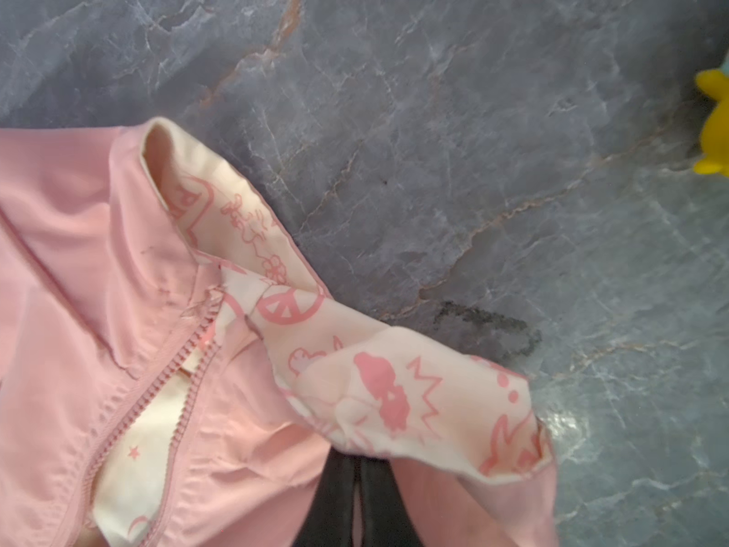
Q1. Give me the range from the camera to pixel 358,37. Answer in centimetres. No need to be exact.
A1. 12 cm

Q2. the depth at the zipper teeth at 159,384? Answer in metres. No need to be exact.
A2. 0.12 m

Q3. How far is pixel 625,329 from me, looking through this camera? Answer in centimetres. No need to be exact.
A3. 12 cm

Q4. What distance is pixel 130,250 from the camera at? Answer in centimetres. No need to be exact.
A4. 11 cm

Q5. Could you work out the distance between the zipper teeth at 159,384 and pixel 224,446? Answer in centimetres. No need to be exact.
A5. 3 cm

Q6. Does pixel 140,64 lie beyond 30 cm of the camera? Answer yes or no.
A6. No

